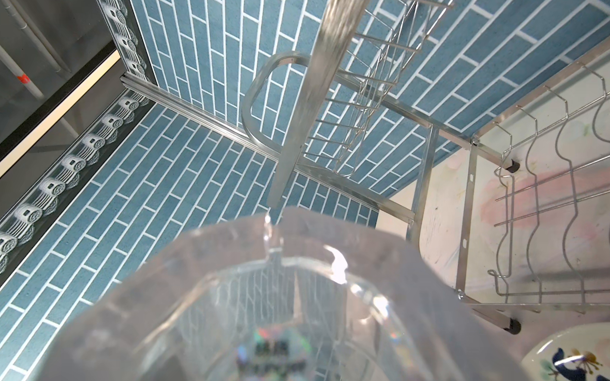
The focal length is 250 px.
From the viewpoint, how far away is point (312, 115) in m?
0.141

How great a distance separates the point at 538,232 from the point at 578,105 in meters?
0.178

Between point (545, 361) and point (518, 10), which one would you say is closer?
point (545, 361)

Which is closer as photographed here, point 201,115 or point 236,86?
point 236,86

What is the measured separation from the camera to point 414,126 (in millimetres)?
617

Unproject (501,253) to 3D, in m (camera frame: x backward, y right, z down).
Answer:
(-0.373, 0.282, 0.085)

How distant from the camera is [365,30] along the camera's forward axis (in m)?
0.486

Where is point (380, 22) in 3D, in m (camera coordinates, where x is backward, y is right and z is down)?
(-0.466, 0.134, -0.279)

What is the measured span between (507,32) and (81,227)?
38.75 inches

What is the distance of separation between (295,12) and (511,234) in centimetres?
50.8

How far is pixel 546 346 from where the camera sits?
0.242 metres

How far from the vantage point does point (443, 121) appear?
58.1 cm

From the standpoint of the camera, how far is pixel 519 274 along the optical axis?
13.20 inches

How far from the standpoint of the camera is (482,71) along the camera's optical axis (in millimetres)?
476

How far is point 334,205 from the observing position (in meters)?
0.872

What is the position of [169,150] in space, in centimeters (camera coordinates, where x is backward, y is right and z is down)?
(-78.3, -43.1, -11.6)

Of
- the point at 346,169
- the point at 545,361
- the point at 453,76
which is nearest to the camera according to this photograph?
the point at 545,361

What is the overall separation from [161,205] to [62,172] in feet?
0.900

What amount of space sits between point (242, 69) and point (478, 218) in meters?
0.605

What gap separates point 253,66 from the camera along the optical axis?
63.4cm

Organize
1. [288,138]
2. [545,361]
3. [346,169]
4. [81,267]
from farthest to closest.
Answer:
[346,169]
[81,267]
[545,361]
[288,138]

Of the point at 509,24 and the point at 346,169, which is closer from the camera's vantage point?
the point at 509,24

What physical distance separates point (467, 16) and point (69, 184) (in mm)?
965
